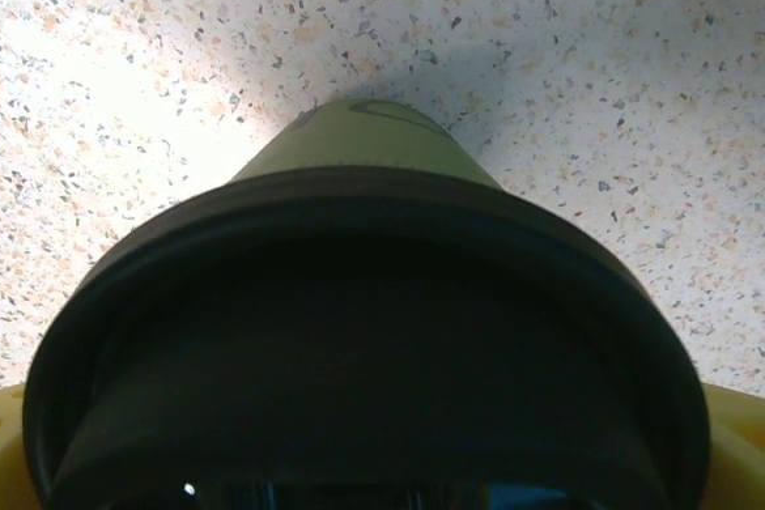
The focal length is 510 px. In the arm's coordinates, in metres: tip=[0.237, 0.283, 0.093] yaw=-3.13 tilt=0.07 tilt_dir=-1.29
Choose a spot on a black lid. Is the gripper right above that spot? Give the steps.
Black lid: pixel (330, 326)
Where the gripper would land: (358, 209)
Offset right in the picture ≈ -0.002 m
Offset up in the picture ≈ 0.037 m (as if seen from straight overhead; perspective puts the point's pixel below the landing spot)
Picture right, in the arm's axes = (cos(yaw), sin(yaw)) = (cos(-3.13), sin(-3.13)) = (-1.000, -0.012)
Picture up, in the arm's axes = (-sin(yaw), cos(yaw)) = (0.012, -1.000)
Move = offset right · picture right + offset up · picture up = -0.002 · (-1.000, -0.012) + 0.037 · (0.012, -1.000) = (0.002, -0.037) m
New position = tip + move = (0.237, 0.283) + (0.002, -0.037) = (0.239, 0.246) m
Length of the move = √(0.002² + (-0.037)²) = 0.037 m
Lined up (within 0.02 m)? 0.037 ≥ 0.02, so no
